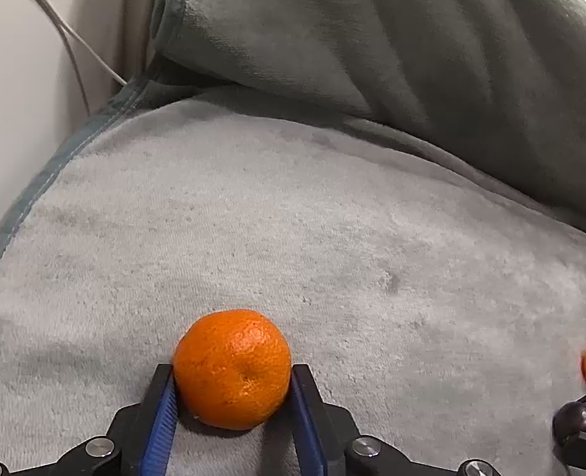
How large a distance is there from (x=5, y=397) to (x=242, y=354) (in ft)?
0.264

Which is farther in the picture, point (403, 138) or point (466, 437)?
point (403, 138)

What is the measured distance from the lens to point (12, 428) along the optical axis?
8.2 cm

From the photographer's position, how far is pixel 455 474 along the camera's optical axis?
7.2 cm

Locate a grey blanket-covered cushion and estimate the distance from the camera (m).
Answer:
(427, 21), 0.216 m

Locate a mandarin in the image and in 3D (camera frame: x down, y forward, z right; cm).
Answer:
(233,377), at (3.7, 9.7, -1.5)

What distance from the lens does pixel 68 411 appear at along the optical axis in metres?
0.093

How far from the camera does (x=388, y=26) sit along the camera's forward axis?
22.7cm

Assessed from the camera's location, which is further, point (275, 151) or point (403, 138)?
point (403, 138)

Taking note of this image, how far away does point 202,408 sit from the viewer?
97 millimetres

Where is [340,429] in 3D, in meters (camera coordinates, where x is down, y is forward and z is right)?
(0.047, 0.085, 0.013)

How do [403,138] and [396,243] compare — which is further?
[403,138]

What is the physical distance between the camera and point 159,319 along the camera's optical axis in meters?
0.128

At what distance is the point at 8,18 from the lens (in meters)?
0.106

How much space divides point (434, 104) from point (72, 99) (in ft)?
0.808

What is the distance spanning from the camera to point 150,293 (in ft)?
0.442

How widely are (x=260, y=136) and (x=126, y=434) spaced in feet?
0.638

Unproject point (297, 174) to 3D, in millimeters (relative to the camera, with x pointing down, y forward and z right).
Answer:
(-36, 215, 3)

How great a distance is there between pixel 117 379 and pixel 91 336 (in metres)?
0.019

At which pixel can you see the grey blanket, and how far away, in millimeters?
[303, 250], 173 millimeters
